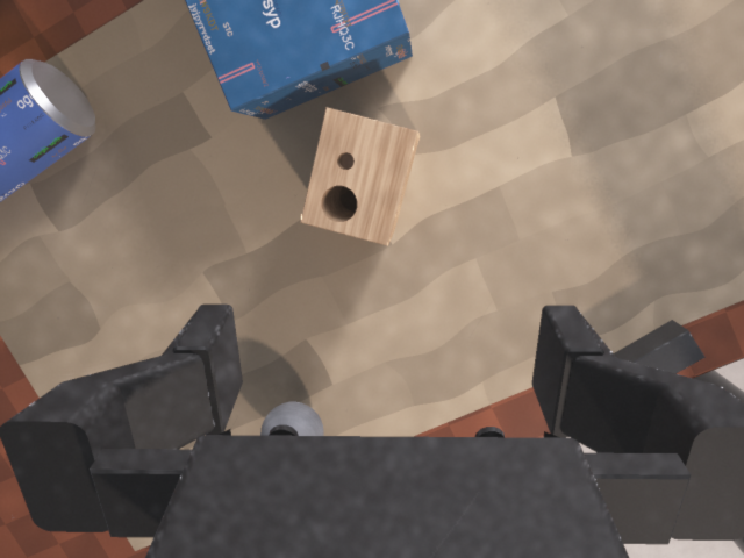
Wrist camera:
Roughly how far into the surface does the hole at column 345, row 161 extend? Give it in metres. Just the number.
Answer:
0.010
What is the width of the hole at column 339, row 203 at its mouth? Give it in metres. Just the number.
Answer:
0.020
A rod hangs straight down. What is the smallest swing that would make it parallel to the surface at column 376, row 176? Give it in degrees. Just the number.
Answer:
90
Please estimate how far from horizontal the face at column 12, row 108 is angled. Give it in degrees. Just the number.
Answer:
1
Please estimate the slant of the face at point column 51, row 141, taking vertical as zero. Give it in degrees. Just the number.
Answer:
31
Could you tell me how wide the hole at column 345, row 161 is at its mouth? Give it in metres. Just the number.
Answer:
0.009
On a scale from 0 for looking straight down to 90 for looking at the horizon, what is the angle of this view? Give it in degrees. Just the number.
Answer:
13
